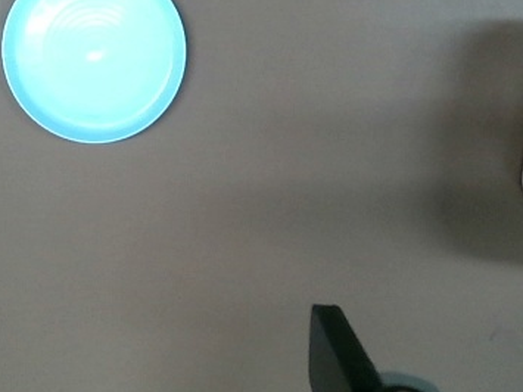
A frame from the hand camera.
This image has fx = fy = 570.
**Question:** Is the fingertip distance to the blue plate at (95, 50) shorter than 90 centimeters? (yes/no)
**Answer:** Yes

